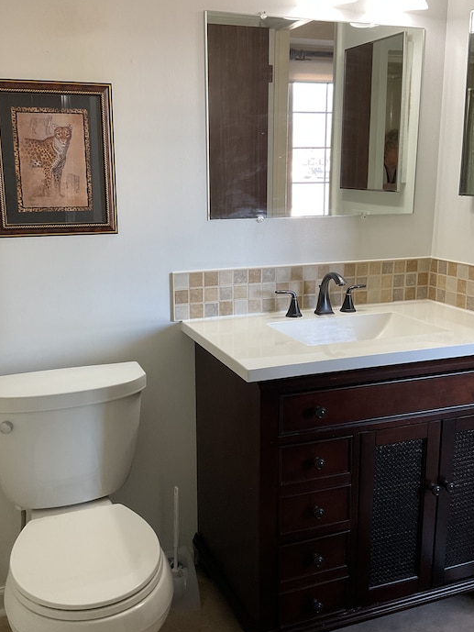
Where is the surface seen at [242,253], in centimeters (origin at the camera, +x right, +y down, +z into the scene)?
(2, -21, 221)

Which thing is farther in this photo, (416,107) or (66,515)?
(416,107)

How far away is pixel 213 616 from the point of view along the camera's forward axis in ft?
6.94

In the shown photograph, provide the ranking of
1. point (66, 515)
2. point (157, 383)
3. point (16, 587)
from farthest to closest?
point (157, 383)
point (66, 515)
point (16, 587)

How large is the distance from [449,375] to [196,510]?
40.1 inches

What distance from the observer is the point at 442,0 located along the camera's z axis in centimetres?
231

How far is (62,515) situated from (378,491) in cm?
91

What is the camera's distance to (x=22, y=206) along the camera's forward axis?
1918mm

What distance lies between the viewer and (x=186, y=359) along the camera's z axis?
2203 mm

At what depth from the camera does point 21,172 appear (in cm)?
190

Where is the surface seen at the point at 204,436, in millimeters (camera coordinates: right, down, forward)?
(-107, 401, 2165)

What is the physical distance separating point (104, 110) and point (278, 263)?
769 millimetres

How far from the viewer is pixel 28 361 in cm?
201

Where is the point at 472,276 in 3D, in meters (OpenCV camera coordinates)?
(0.83, -0.14, 2.29)

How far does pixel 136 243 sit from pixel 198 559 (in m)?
1.14

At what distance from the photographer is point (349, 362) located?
5.71 ft

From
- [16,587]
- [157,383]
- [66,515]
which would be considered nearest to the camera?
[16,587]

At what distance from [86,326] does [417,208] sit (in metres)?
1.29

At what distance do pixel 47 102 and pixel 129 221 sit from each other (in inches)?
16.8

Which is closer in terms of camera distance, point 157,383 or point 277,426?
point 277,426

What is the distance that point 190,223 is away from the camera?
2123mm

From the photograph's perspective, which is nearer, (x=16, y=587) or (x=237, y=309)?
(x=16, y=587)

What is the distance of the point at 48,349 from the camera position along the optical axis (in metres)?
2.03
